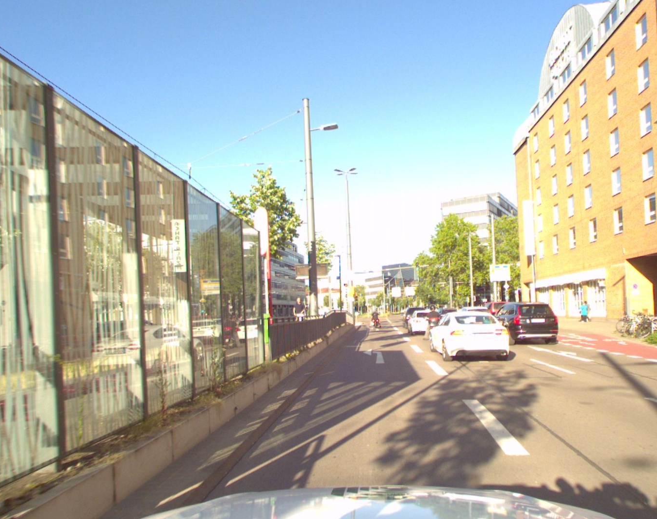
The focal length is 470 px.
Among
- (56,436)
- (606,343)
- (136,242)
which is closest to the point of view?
(56,436)

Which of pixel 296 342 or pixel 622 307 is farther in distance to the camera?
pixel 622 307

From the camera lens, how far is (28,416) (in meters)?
3.21

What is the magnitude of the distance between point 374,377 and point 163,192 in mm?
6742

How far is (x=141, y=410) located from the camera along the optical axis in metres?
4.53

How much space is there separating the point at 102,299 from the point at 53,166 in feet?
3.59

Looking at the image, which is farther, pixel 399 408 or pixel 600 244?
pixel 600 244

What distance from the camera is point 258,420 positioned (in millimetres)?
6051

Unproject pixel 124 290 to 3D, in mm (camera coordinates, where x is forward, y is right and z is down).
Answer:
(4459, -1846, 302)

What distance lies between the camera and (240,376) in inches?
305

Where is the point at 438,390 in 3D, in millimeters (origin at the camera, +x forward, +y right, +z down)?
(8512, 2081, 2439)

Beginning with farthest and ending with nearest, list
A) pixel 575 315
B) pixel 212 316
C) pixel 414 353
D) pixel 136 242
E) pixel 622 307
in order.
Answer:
pixel 575 315
pixel 622 307
pixel 414 353
pixel 212 316
pixel 136 242

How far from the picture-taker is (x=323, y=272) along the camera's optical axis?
24320 millimetres

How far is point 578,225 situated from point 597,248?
4.01 meters

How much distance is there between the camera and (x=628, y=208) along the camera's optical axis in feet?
102

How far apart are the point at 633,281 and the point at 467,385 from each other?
28.4m

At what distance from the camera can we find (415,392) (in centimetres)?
832

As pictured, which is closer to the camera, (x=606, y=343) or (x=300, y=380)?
(x=300, y=380)

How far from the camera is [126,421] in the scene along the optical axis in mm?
4370

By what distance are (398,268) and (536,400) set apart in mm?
41515

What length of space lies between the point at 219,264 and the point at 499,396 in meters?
5.15

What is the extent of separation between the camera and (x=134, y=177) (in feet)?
15.6

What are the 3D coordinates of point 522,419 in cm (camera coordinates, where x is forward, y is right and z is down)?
(614, 269, 218)
